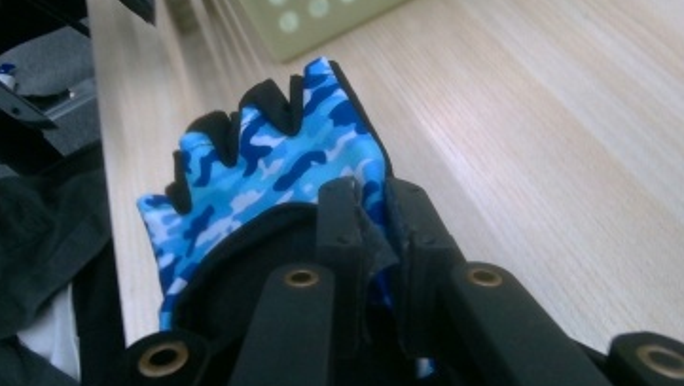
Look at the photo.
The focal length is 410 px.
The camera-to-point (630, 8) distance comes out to seventeen centimetres.
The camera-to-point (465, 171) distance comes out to sixteen centimetres.
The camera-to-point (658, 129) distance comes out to fifteen centimetres.
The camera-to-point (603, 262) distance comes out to thirteen centimetres.
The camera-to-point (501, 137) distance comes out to sixteen centimetres.
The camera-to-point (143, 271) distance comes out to seventeen centimetres.
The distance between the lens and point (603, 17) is eighteen centimetres.
